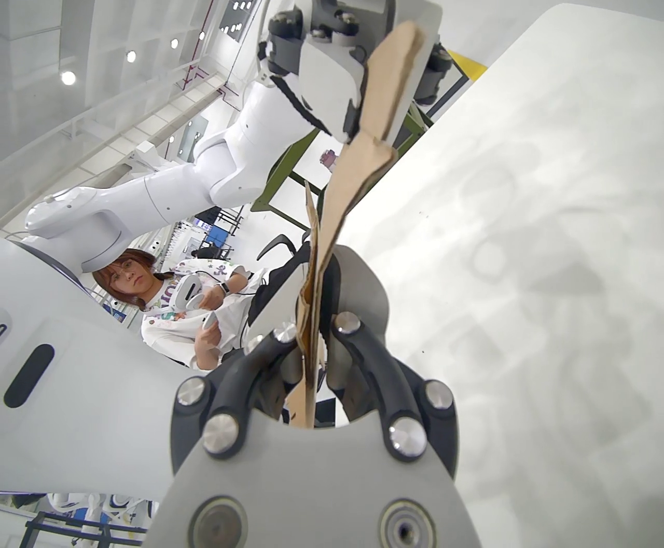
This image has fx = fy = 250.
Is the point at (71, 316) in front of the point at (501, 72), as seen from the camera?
Yep.
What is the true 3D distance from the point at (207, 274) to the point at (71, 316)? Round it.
29 inches.
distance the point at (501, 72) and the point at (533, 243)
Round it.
13 inches.
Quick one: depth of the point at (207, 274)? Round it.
40 inches.
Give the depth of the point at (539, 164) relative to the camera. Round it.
11 inches.
